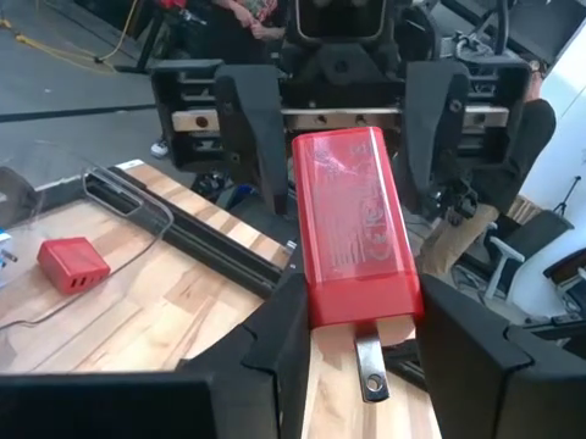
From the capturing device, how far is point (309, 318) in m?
0.090

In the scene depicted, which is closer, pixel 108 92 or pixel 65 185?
pixel 65 185

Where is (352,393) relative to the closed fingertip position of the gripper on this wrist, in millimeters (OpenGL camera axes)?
(58, -209, -405)

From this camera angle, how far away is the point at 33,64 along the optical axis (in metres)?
3.482

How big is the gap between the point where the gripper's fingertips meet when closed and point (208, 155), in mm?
141

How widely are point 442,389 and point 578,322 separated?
22.99 inches

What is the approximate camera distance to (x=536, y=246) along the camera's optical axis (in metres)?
2.560

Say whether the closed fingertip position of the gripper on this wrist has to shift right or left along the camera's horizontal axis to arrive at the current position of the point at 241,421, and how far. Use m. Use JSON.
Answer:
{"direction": "left", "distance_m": 0.026}

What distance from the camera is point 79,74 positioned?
12.484ft

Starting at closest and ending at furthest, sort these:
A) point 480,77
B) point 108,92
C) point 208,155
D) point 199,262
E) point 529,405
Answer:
point 529,405, point 480,77, point 208,155, point 199,262, point 108,92

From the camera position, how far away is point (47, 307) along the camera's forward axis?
40.6cm

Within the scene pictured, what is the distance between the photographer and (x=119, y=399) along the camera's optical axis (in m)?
0.036

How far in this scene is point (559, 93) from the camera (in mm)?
3926

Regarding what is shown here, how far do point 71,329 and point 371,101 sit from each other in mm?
362

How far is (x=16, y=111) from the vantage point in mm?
2691

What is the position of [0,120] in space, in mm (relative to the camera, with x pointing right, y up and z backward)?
(-1770, 605, -2565)

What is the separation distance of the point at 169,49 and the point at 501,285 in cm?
450.8

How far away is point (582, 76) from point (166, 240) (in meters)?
4.785

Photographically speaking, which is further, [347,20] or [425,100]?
[347,20]

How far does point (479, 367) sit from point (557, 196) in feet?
16.131

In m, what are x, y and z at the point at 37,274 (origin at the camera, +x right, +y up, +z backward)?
(-0.266, -0.058, -0.435)

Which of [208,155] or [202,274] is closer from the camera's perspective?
[208,155]

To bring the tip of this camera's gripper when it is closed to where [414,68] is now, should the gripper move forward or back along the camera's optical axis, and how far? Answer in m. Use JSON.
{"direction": "forward", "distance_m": 0.069}

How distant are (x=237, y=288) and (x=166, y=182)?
28.5 centimetres

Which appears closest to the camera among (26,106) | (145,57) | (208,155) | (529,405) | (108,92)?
(529,405)

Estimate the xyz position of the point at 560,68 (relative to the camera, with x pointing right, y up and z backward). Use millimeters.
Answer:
(2810, 1586, -3881)

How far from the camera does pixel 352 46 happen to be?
20.0 centimetres
